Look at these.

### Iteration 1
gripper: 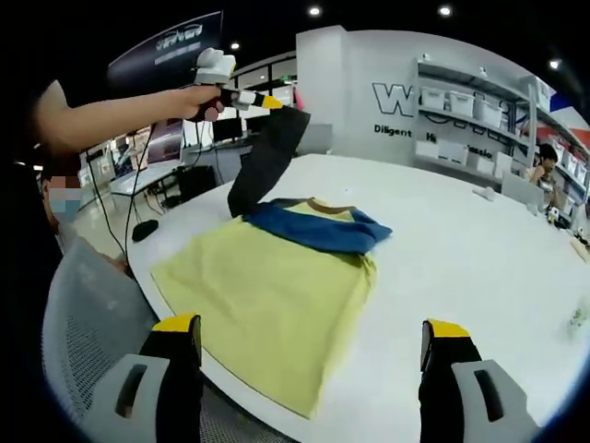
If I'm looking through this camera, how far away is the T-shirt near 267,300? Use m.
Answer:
0.255
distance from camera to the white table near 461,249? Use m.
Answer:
0.322
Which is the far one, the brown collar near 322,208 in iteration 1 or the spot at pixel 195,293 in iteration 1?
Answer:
brown collar near 322,208 in iteration 1
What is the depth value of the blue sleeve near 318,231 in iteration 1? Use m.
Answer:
0.388

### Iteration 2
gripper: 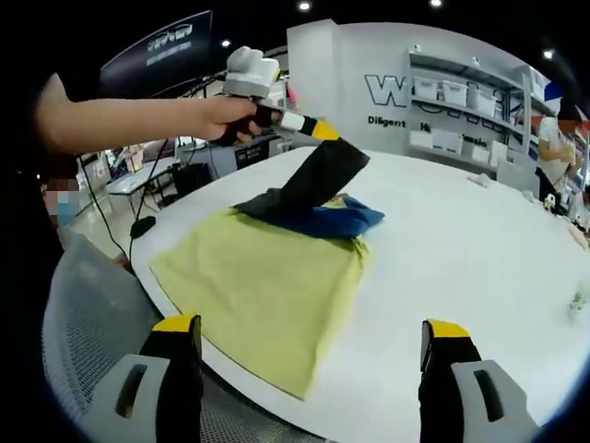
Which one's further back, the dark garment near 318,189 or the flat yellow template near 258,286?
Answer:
dark garment
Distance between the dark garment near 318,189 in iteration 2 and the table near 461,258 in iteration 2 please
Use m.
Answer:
0.298

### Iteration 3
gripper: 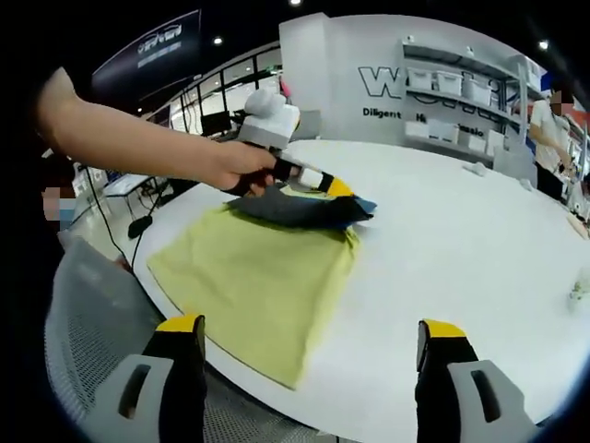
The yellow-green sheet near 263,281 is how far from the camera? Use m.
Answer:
0.261
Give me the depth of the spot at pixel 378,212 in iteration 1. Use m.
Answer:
0.475
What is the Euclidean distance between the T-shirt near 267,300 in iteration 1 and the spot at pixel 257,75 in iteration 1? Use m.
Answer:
4.538
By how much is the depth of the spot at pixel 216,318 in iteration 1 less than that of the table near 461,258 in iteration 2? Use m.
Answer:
0.043
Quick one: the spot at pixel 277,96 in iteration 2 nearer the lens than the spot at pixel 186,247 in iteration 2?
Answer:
no
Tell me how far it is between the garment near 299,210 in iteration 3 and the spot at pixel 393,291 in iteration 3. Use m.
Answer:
0.243
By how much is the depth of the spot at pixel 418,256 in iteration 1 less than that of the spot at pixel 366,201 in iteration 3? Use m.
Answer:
0.071
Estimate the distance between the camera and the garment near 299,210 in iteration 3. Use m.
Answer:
0.397
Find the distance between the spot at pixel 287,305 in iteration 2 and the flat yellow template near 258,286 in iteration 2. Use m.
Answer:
0.055
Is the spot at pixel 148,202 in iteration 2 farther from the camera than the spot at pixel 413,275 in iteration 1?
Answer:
yes
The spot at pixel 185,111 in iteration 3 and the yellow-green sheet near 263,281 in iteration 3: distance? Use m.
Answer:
6.219
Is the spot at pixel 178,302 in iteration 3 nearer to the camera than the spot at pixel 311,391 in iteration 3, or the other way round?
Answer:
spot at pixel 311,391 in iteration 3
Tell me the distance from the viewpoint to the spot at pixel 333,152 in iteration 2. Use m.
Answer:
0.289
